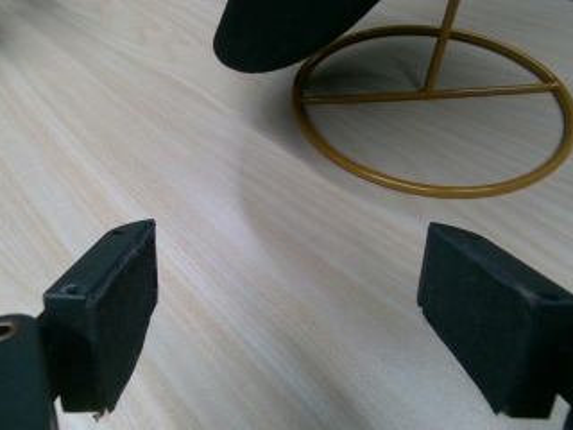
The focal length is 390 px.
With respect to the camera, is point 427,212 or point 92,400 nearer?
point 92,400

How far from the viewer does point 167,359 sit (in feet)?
0.480

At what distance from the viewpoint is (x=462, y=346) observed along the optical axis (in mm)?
86

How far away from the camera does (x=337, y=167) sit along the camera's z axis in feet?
0.683

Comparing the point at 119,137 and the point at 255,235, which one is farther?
the point at 119,137

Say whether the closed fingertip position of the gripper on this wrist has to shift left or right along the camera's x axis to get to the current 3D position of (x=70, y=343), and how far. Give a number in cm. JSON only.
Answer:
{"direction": "left", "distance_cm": 3.5}

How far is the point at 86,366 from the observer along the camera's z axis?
0.208 ft

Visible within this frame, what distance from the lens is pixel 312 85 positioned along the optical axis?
25.2 cm

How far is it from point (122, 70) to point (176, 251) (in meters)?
0.162

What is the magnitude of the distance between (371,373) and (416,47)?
226mm

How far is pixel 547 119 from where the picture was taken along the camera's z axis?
232mm

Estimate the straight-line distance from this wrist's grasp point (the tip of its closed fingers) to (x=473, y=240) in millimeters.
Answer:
49

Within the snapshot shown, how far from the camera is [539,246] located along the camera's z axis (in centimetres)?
18.1

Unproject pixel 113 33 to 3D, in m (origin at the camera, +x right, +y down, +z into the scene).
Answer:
(-0.137, -0.145, 0.296)

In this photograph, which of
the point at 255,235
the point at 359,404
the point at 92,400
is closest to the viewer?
the point at 92,400

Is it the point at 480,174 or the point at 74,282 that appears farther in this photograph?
the point at 480,174

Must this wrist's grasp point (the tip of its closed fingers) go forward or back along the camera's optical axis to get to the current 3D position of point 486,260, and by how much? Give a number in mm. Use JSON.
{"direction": "back", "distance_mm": 32}

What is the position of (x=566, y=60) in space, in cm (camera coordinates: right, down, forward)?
(17.9, -10.0, 26.8)

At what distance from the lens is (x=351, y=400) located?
0.458 ft

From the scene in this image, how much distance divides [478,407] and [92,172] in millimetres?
205

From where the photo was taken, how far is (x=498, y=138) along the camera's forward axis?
0.222 metres

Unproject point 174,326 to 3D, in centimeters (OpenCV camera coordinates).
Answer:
(-4.6, 4.5, 15.4)

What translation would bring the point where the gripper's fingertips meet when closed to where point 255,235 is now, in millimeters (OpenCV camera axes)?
(-13, 1, 69)

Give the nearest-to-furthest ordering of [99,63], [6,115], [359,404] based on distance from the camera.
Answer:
[359,404] < [6,115] < [99,63]

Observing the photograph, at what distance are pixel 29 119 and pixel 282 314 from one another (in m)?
0.206

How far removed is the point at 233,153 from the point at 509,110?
0.530ft

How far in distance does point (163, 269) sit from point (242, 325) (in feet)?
0.146
